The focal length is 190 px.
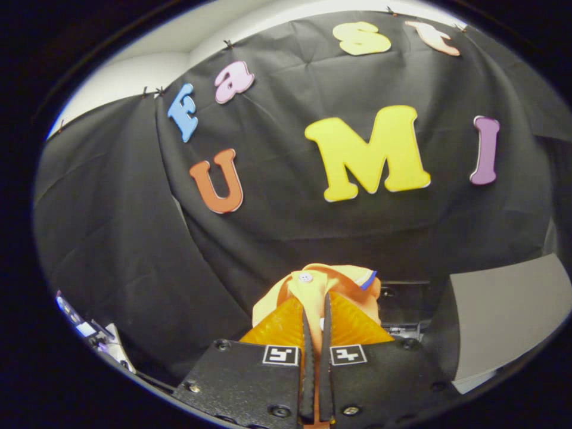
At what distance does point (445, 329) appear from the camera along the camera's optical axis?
0.21 meters

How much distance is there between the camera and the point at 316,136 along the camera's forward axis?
22.58 inches

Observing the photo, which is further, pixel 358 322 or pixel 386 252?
pixel 386 252

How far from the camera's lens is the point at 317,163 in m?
0.62

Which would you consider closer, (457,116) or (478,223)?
(457,116)

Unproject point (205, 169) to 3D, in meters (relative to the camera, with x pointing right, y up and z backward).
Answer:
(-0.378, 0.233, -0.811)

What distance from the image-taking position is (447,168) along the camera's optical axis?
0.44 m

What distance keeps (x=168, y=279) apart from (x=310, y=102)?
1.09 m

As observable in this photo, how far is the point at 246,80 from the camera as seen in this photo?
550mm

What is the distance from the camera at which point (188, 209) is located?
912mm

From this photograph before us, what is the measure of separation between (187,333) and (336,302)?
1173 millimetres

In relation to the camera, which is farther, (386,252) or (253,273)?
(253,273)

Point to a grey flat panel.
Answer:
[504, 310]

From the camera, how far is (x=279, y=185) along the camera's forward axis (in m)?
0.71

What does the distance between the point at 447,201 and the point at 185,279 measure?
49.70 inches

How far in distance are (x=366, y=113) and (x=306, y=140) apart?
224mm

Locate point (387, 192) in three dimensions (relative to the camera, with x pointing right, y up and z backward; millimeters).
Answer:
(333, 85, -569)

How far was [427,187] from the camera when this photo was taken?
501 millimetres

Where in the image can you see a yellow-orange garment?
(314, 286)
